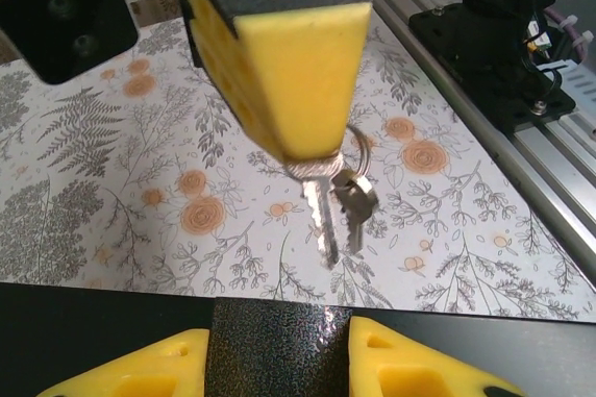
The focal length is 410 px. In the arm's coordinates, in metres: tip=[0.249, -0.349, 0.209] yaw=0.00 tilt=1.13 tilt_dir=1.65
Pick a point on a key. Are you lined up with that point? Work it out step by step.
Key: at (323, 220)
Spot straight below the gripper: (273, 346)
Offset right in the picture ≈ 0.014 m
Offset up in the picture ≈ 0.027 m
Picture right, in the arm's axes = (cos(yaw), sin(yaw)) = (cos(0.00), sin(0.00)) = (1.000, 0.000)
Picture up, in the arm's axes = (-sin(yaw), cos(yaw)) = (0.000, 1.000)
Move = offset right × picture right + offset up × picture up = 0.014 × (1.000, 0.000) + 0.027 × (0.000, 1.000) = (0.014, 0.027) m
Target = tip + move = (0.249, -0.349) + (0.014, 0.027) = (0.263, -0.322) m
Length of the move = √(0.014² + 0.027²) = 0.030 m
Lined up (within 0.02 m)? 0.030 ≥ 0.02, so no
